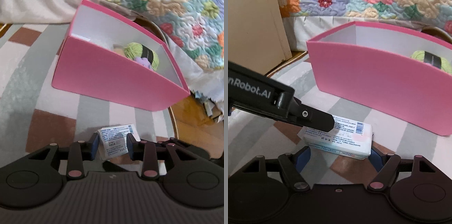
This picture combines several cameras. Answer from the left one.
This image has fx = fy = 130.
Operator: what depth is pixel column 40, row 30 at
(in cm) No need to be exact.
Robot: About 23 centimeters.
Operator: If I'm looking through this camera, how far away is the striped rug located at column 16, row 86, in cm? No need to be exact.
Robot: Approximately 16 centimeters.
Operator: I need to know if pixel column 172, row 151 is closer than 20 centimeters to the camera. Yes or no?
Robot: Yes
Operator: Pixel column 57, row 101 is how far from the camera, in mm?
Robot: I'd say 195 millimeters.
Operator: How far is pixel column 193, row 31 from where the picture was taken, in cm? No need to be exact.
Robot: Close to 28 centimeters.
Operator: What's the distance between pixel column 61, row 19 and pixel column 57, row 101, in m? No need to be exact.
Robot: Best guess: 0.24 meters.
